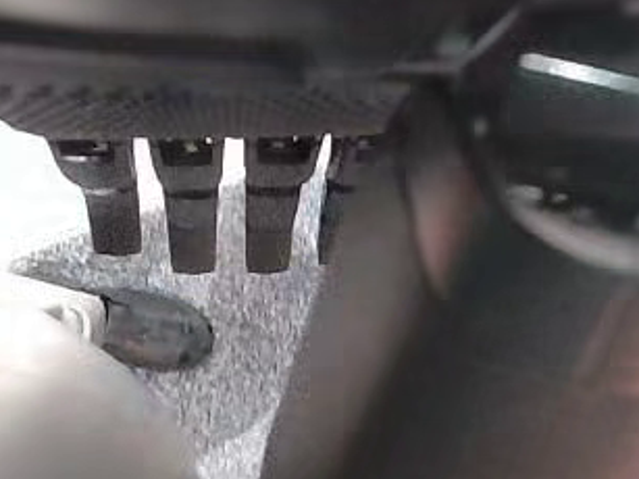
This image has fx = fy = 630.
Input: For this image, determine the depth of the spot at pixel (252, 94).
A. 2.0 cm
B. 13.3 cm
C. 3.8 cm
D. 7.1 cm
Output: D.
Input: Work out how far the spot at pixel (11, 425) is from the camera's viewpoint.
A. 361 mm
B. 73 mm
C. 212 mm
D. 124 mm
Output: B.
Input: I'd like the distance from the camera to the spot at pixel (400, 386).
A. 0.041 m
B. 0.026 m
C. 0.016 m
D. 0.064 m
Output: D.
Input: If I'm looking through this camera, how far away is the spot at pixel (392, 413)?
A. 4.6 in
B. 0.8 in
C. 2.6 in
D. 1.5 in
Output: C.
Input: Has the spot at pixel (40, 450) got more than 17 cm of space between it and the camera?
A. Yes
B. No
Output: B.
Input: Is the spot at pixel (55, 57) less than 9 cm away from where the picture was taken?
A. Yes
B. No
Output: A.
